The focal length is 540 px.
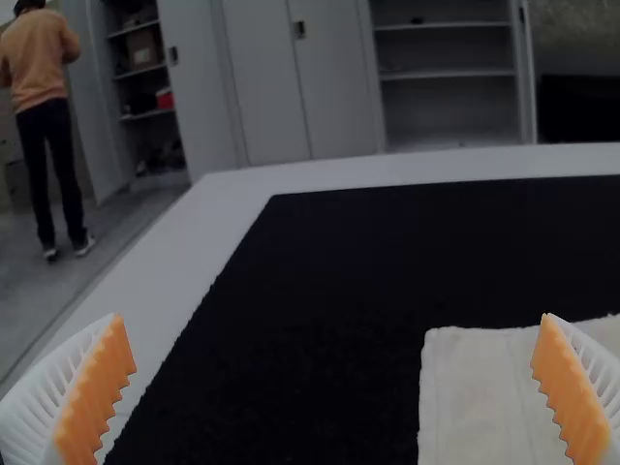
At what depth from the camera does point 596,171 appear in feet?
2.80

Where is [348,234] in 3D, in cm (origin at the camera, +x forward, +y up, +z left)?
(71.8, 1.0, -1.4)

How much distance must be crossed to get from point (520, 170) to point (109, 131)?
11.282 feet

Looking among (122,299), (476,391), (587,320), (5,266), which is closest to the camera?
(476,391)

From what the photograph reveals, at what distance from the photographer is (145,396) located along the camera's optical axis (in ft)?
1.45

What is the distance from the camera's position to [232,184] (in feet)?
3.47

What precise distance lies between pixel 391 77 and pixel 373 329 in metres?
3.21

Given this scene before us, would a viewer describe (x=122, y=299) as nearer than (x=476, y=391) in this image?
No

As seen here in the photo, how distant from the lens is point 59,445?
7.9 centimetres

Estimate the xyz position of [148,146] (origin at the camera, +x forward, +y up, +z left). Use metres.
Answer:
(4.077, 0.781, 1.552)

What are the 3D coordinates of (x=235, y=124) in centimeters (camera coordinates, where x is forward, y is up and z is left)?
(360.8, 82.2, 71.4)

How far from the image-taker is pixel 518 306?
0.50 metres

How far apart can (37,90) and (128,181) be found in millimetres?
1768

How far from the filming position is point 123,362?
0.12 m

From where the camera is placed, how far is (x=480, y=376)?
416 millimetres

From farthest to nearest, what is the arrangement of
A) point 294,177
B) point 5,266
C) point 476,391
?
point 5,266
point 294,177
point 476,391

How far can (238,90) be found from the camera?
354.4 centimetres

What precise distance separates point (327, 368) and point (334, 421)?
0.07 metres

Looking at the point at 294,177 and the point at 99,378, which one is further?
the point at 294,177

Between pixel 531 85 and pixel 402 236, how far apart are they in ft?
8.65

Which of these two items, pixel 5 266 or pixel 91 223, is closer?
pixel 5 266

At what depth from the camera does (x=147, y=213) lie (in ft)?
10.89

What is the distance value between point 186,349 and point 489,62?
3.60 meters
